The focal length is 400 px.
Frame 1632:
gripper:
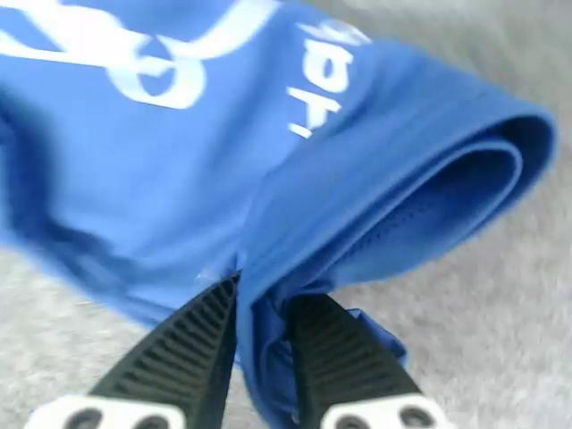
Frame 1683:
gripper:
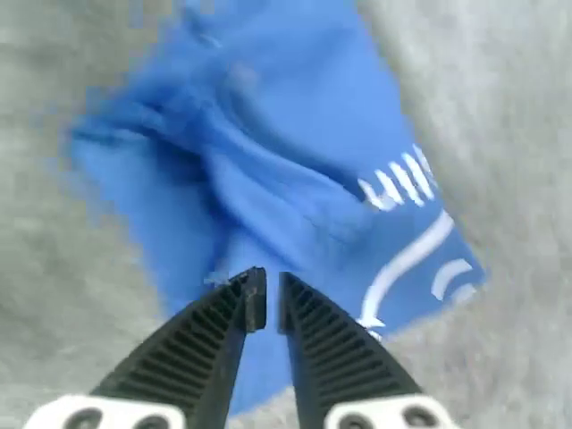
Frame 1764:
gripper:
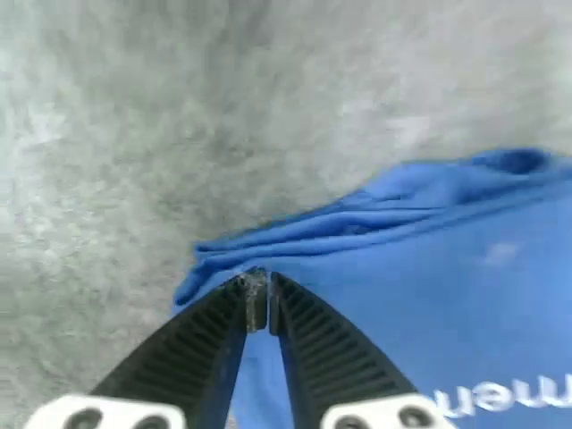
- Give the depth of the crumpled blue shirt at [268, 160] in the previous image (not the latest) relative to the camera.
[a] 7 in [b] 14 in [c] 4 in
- a
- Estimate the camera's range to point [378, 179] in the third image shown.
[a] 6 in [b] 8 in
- a
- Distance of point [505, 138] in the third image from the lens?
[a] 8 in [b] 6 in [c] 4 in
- b
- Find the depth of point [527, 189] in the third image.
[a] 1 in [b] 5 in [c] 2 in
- b
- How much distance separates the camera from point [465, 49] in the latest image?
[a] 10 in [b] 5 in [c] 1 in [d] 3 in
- b
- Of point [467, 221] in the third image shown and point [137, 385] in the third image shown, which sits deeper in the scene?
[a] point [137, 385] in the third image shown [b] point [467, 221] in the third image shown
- b
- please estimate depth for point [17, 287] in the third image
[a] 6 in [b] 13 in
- a
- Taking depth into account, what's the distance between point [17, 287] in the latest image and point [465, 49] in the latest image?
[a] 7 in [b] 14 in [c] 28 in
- a
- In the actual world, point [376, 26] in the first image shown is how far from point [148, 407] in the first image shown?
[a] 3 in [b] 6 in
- b
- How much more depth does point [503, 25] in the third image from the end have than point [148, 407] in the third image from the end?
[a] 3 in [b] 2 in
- a
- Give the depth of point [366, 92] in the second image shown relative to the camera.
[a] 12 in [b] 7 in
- b
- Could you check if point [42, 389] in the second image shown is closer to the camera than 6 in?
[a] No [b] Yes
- a
